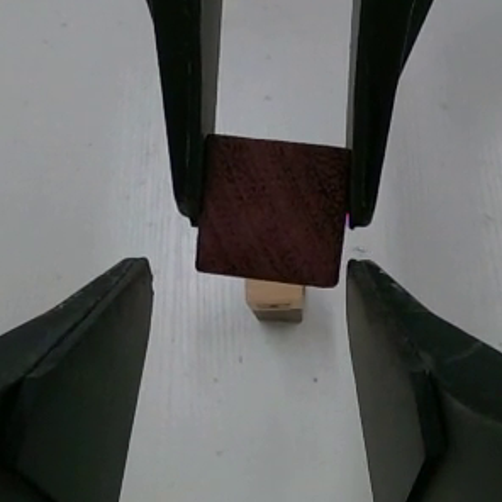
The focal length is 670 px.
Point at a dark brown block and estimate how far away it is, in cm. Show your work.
Position in the image: (273, 217)
Edge pixels: (205, 204), (345, 219)
Size in the image = √((345 − 205)² + (219 − 204)²) = 141 px
Actual size ≈ 2.9 cm
Distance = focal length × actual size / size in the image = 670 × 2.9 / 141 = 13.8 cm
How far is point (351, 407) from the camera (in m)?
0.41
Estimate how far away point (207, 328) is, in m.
0.43
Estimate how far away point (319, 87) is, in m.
0.47
